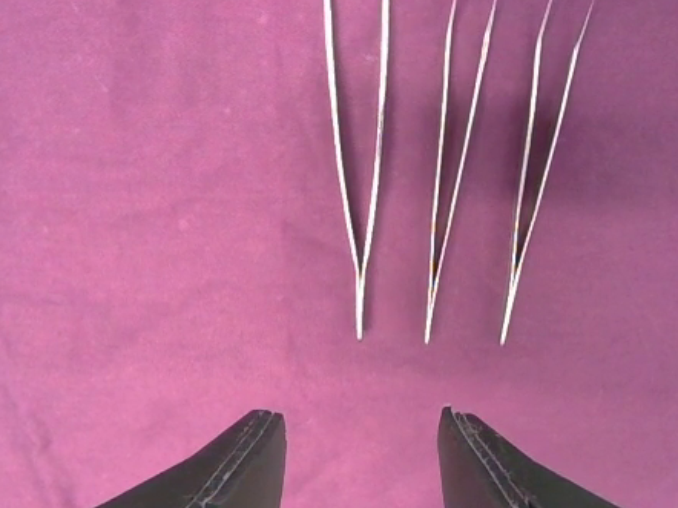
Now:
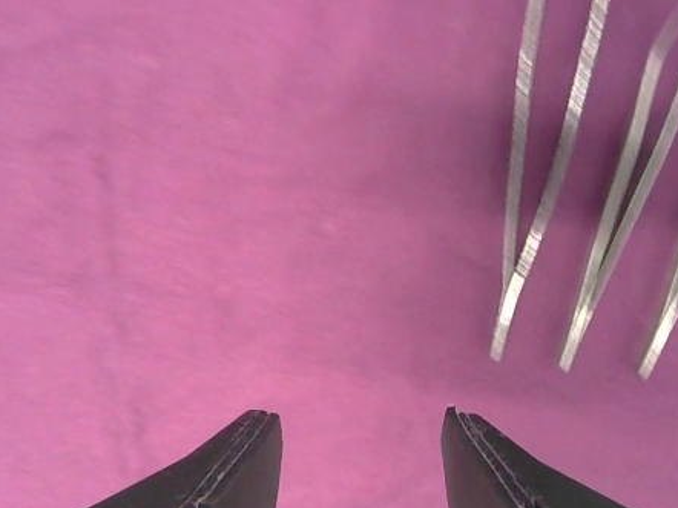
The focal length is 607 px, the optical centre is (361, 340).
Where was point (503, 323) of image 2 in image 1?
[363, 302]
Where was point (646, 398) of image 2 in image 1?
[510, 365]
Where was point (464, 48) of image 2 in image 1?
[274, 41]
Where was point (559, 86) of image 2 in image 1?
[367, 72]
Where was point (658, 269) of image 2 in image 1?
[498, 237]
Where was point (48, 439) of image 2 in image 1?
out of view
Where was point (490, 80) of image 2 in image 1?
[304, 70]
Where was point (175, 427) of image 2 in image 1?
[78, 435]
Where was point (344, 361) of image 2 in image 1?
[224, 354]
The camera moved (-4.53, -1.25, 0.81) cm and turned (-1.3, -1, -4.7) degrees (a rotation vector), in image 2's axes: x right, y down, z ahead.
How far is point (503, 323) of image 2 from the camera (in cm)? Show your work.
Match in image 1: (363, 302)
Lens distortion: small
Corrected for the turn = (363, 302) rotated by (1.3, 1, 4.7) degrees = (377, 289)
Parallax in x = 377 - 503 = -126 px
Pixels from centre = 377 - 361 = 16 px
Depth = (focal length * move right - pixels from centre * move ahead) / parallax = (607 * (-4.53) - 16 * 0.81) / (-126) = (-2749.71 - 12.96) / (-126) = -2762.67 / (-126) = 21.9 cm
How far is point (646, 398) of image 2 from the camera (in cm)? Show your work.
Match in image 1: (510, 365)
Lens distortion: small
Corrected for the turn = (510, 365) rotated by (1.3, 1, 4.7) degrees = (519, 364)
Parallax in x = 519 - 646 = -127 px
Pixels from centre = 519 - 361 = 158 px
Depth = (focal length * move right - pixels from centre * move ahead) / parallax = (607 * (-4.53) - 158 * 0.81) / (-127) = (-2749.71 - 127.98) / (-127) = -2877.69 / (-127) = 22.7 cm
